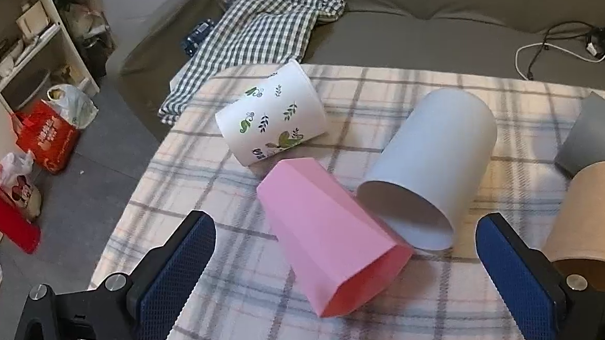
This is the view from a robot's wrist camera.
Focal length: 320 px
Putting the brown cup at column 599, row 238 and the pink angular cup at column 343, row 257 in a lunchbox without changing their sideways order in the image, on which side does the pink angular cup at column 343, row 257 end up: right or left?
Answer: left
Which way should a virtual pan shift the view, left or right, so that the brown cup at column 599, row 238 drifts toward the edge?
Answer: left
If the gripper always grabs whichever remaining object is closest to the camera, would it grab the white cup at column 279, row 112 earlier than the brown cup at column 599, row 238?
Answer: no
With two side-by-side cameras at this spot, which would have the smaller pixel offset between views: the white cup at column 279, row 112 or the pink angular cup at column 343, row 257?
Answer: the white cup
